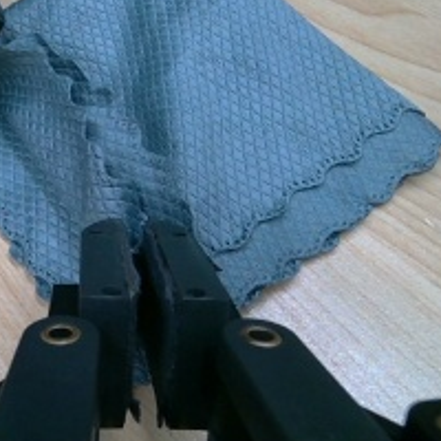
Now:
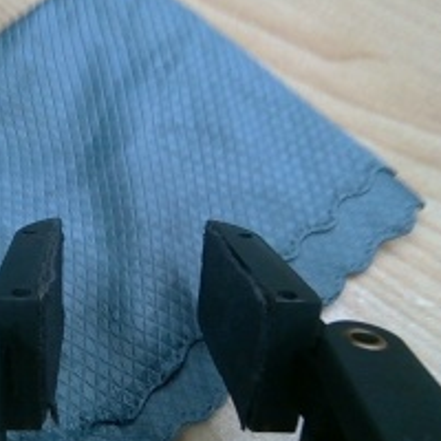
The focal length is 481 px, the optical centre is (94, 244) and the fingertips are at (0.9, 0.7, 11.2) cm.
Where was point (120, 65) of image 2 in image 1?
out of view
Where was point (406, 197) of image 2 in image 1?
[431, 136]
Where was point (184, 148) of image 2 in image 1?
[221, 77]
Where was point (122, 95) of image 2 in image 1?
[165, 25]
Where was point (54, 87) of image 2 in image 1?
[103, 26]
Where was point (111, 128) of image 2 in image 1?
[154, 57]
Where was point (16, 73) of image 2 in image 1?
[68, 15]
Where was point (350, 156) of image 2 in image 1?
[379, 97]
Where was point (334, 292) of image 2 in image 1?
[356, 217]
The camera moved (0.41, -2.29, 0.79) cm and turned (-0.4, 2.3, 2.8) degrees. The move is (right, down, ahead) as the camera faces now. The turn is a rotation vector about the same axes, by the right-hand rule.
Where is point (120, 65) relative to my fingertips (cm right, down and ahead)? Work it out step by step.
Same point in image 1: out of view, so can't triangulate
Depth ≈ 14.9 cm
Right of the camera = (x − centre x) × depth / focal length = (120 − 94) × 14.9 / 481 = 0.8 cm
Down from the camera = (y − centre y) × depth / focal length = (65 − 244) × 14.9 / 481 = -5.5 cm
Offset = (right, down, depth) − fingertips = (0.8, -5.5, 14.9) − (0.9, 0.7, 11.2) = (-0.1, -6.2, 3.7) cm
Between the fingers? no
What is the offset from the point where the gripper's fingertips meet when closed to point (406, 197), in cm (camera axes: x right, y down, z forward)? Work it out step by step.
Same point in image 1: (431, 136)
Lens distortion: small
Corrected for the turn = (431, 136) rotated by (0.4, -2.3, -2.8) degrees = (398, 120)
Disparity in y = 120 − 197 = -77 px
Pixels from centre = 120 − 244 = -124 px
Depth = (focal length × move down − pixels from centre × move ahead) / disparity = (481 × (-2.29) − (-124) × 0.79) / (-77) = (-1101.49 − (-97.96)) / (-77) = -1003.53 / (-77) = 13.0 cm
Right of the camera = (x − centre x) × depth / focal length = (406 − 94) × 13.0 / 481 = 8.4 cm
Down from the camera = (y − centre y) × depth / focal length = (197 − 244) × 13.0 / 481 = -1.3 cm
Offset = (right, down, depth) − fingertips = (8.4, -1.3, 13.0) − (0.9, 0.7, 11.2) = (7.5, -2.0, 1.8) cm
Between the fingers? no
